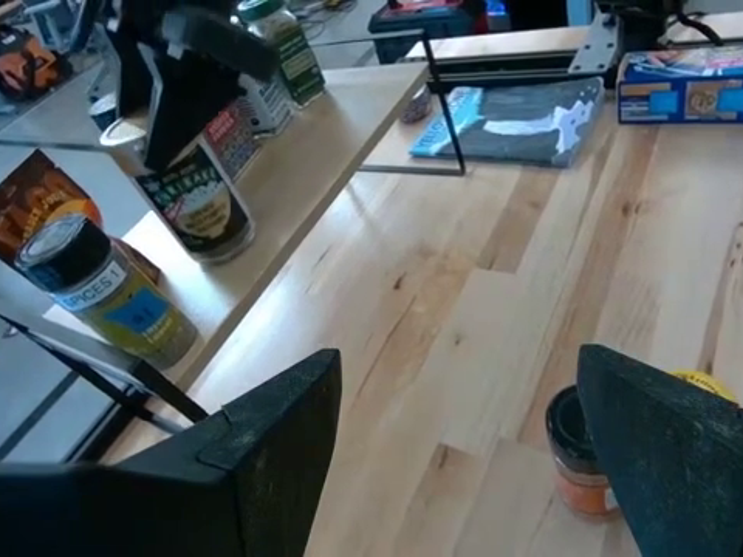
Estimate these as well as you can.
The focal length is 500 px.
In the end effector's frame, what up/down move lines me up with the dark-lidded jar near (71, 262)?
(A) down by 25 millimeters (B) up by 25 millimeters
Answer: (A)
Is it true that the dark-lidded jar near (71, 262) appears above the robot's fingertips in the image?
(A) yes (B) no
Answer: (A)
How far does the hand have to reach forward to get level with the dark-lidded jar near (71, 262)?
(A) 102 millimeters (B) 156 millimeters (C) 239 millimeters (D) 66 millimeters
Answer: (B)
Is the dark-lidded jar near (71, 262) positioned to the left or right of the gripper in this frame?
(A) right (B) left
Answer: (B)
